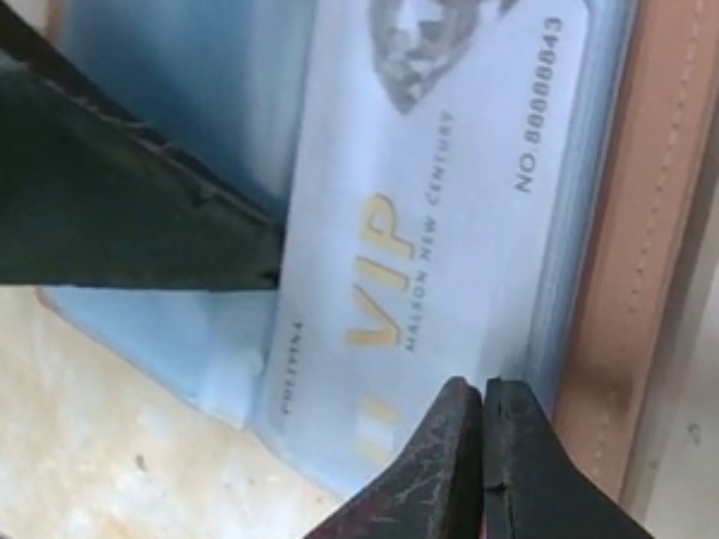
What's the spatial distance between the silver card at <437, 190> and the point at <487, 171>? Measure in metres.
Looks like 0.010 meters.
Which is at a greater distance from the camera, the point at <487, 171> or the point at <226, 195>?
The point at <226, 195> is farther.
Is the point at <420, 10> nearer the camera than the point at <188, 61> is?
Yes
